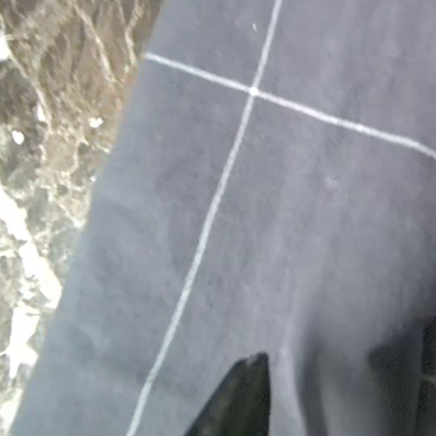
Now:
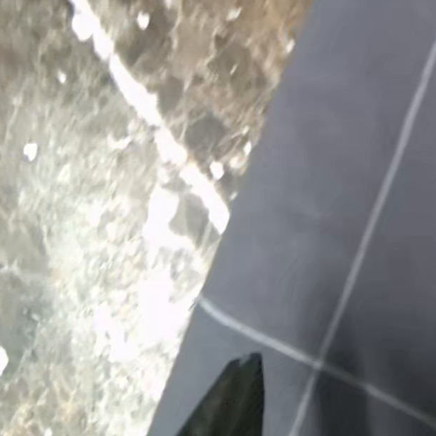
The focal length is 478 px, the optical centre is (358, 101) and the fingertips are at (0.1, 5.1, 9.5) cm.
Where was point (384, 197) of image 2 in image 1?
[178, 319]
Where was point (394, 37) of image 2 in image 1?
[193, 146]
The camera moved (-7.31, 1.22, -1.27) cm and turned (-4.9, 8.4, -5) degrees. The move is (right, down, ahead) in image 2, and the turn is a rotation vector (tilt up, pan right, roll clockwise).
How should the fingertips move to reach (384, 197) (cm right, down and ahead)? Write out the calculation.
Match in image 1: (178, 319)
Lens distortion: small
Corrected for the turn = (178, 319) rotated by (4.9, -8.4, 5) degrees = (83, 265)
Shift in x = 83 - 384 = -301 px
Pixels from centre = 83 - 358 = -275 px
Depth = (focal length * move right - pixels from centre * move ahead) / shift = (478 * (-7.31) - (-275) * (-1.27)) / (-301) = (-3494.18 - 349.25) / (-301) = -3843.43 / (-301) = 12.8 cm
Right of the camera: about 0.7 cm
Down from the camera: about 2.4 cm
Offset = (right, down, depth) - fingertips = (0.7, 2.4, 12.8) - (0.1, 5.1, 9.5) = (0.6, -2.7, 3.3) cm
If I closed now, would that point be between the fingertips? no
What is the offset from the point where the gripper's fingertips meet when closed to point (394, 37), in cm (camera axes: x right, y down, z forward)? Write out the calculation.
Match in image 1: (193, 146)
Lens distortion: small
Corrected for the turn = (193, 146) rotated by (4.9, -8.4, 5) degrees = (109, 88)
Shift in x = 109 - 394 = -285 px
Pixels from centre = 109 - 358 = -249 px
Depth = (focal length * move right - pixels from centre * move ahead) / shift = (478 * (-7.31) - (-249) * (-1.27)) / (-285) = (-3494.18 - 316.23) / (-285) = -3810.41 / (-285) = 13.4 cm
Right of the camera = (x - centre x) * depth / focal length = (394 - 358) * 13.4 / 478 = 1.0 cm
Down from the camera = (y - centre y) * depth / focal length = (37 - 101) * 13.4 / 478 = -1.8 cm
Offset = (right, down, depth) - fingertips = (1.0, -1.8, 13.4) - (0.1, 5.1, 9.5) = (0.9, -6.9, 3.9) cm
If I closed now, would that point be between the fingertips? no
